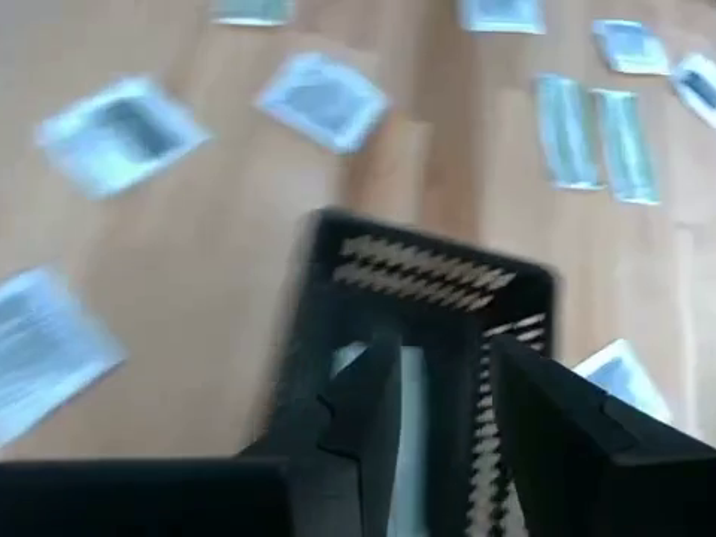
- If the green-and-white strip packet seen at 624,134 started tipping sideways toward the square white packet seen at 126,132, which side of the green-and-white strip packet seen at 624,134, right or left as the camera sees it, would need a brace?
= left
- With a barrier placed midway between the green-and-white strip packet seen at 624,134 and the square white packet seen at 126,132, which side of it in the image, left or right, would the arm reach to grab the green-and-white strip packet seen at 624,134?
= right
